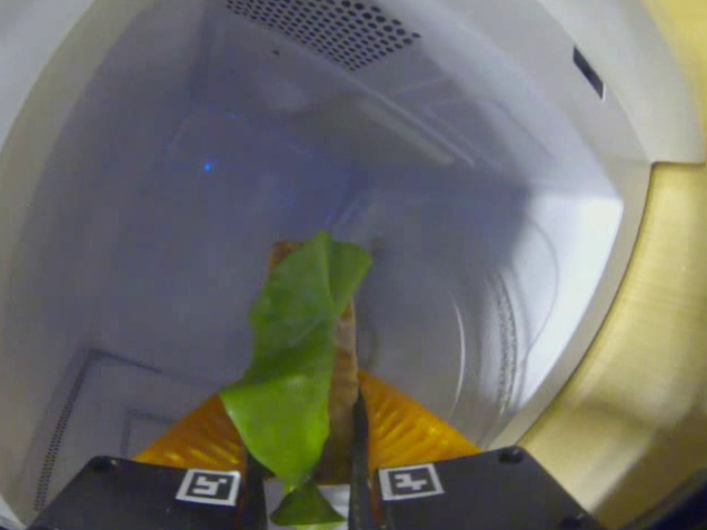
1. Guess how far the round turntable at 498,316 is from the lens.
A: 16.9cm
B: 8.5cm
A: 16.9cm
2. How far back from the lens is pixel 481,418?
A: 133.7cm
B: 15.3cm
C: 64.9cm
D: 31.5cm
B: 15.3cm
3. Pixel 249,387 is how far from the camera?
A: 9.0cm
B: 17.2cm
A: 9.0cm
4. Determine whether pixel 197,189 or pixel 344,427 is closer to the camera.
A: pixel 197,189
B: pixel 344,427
B: pixel 344,427
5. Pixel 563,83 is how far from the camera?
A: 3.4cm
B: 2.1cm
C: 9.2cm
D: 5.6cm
C: 9.2cm
